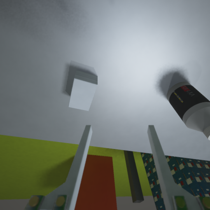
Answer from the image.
What left-right shift would put the TCP in line with the bottle?
1) left 141 millimetres
2) right 141 millimetres
2)
How much left-right adjustment before the fingers are lined up with the block?
1) right 68 millimetres
2) left 68 millimetres
2)
Along the approach vector, what's the offset from the TCP to the block?
1) 115 millimetres
2) 14 millimetres
3) 58 millimetres
4) 29 millimetres
1)
